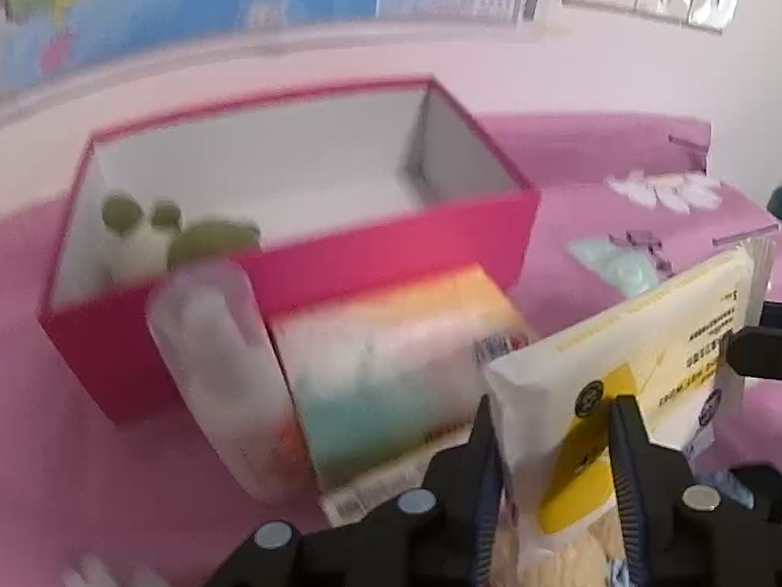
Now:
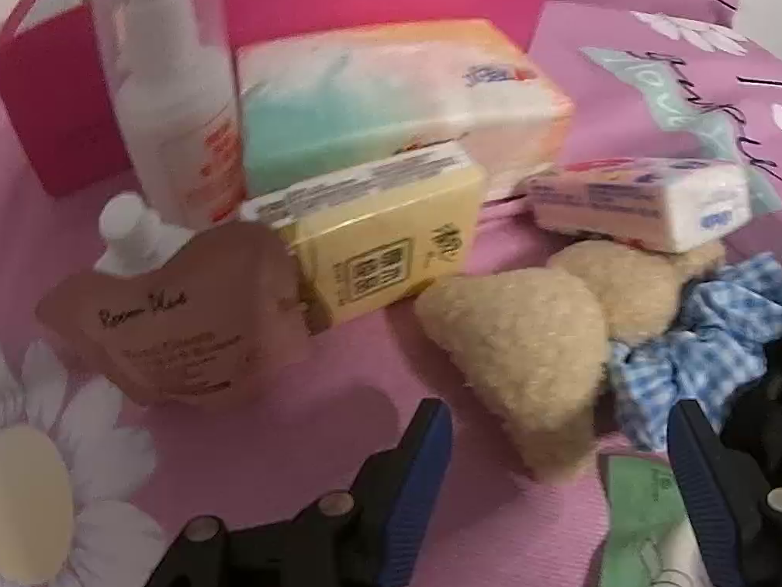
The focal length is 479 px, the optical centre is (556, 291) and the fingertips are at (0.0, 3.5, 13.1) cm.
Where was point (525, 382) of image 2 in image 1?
out of view
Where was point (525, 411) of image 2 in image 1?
out of view
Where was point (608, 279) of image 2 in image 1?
[602, 519]
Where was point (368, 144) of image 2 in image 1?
[407, 434]
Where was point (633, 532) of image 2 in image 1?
out of view
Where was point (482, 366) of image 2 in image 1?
out of view
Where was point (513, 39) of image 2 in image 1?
[505, 289]
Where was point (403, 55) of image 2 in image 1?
[418, 338]
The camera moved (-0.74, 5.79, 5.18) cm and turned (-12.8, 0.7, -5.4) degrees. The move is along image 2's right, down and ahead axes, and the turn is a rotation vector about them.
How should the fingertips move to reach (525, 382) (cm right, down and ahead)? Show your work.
Match in image 1: out of view, so can't triangulate
Depth by eye ≈ 12.9 cm
Right of the camera = (x − centre x) × depth / focal length = (525 − 556) × 12.9 / 479 = -0.8 cm
Down from the camera = (y − centre y) × depth / focal length = (382 − 291) × 12.9 / 479 = 2.5 cm
Offset = (right, down, depth) − fingertips = (-0.8, 2.5, 12.9) − (0.0, 3.5, 13.1) = (-0.8, -1.0, -0.2) cm
Between the fingers? yes
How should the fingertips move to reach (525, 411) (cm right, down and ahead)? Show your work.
Match in image 1: out of view, so can't triangulate
Depth by eye ≈ 13.0 cm
Right of the camera = (x − centre x) × depth / focal length = (525 − 556) × 13.0 / 479 = -0.8 cm
Down from the camera = (y − centre y) × depth / focal length = (411 − 291) × 13.0 / 479 = 3.3 cm
Offset = (right, down, depth) − fingertips = (-0.8, 3.3, 13.0) − (0.0, 3.5, 13.1) = (-0.8, -0.2, -0.1) cm
Between the fingers? yes
